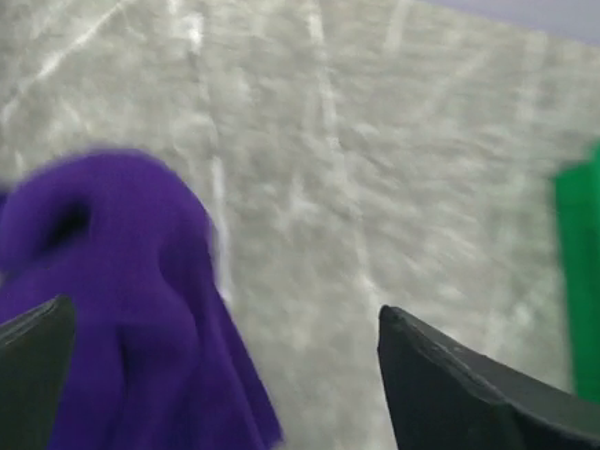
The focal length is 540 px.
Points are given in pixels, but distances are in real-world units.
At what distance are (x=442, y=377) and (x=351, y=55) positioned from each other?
0.384 m

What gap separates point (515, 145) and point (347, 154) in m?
0.174

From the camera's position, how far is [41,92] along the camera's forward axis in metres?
0.341

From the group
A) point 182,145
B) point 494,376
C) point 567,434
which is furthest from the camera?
point 182,145

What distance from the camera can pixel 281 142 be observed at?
40.8cm

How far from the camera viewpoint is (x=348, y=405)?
15.33 inches

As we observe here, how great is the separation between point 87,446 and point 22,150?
0.614ft

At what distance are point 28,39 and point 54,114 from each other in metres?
0.054

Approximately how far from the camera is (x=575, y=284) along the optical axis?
0.480 metres

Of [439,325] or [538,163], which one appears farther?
[538,163]

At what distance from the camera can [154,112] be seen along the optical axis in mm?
371

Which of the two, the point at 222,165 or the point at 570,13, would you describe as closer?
the point at 222,165

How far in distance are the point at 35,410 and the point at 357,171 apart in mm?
342

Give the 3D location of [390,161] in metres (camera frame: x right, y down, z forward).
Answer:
(0.071, -0.050, 0.445)

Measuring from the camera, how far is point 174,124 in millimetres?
375

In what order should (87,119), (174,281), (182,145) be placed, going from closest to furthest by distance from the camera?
(174,281), (87,119), (182,145)

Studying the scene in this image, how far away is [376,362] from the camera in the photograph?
15.97 inches

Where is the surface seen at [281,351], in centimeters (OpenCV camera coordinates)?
(-1.3, 8.9, 37.6)

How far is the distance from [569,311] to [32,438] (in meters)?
0.473

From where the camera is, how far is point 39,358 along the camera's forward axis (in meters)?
0.118

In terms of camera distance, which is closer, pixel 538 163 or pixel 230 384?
pixel 230 384

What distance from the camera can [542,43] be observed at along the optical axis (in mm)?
545

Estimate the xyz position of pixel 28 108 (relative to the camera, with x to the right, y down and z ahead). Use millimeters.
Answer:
(-176, -76, 336)
